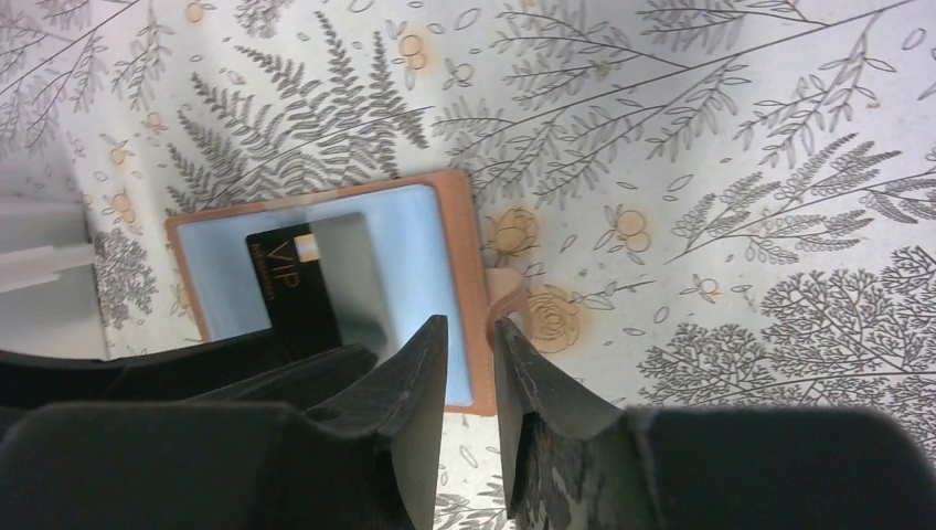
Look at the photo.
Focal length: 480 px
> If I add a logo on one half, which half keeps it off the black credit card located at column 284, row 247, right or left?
right
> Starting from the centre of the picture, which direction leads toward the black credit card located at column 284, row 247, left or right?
left
